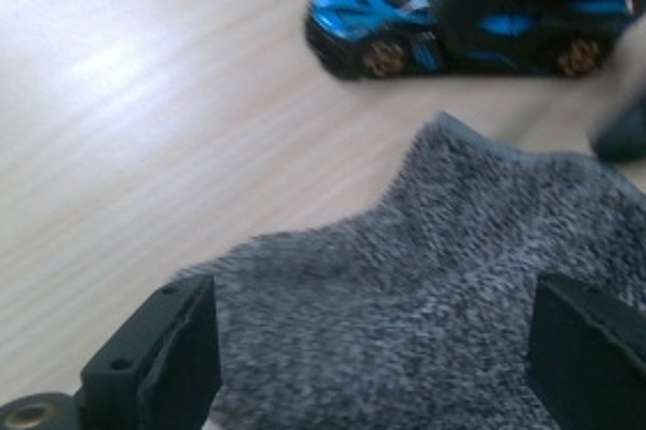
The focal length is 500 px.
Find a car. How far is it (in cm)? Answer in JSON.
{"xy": [375, 40], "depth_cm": 21.0}
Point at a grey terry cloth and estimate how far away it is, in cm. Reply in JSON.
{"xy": [382, 419], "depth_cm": 11.6}
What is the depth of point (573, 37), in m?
0.216
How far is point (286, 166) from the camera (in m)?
0.199
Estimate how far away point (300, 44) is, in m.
0.237
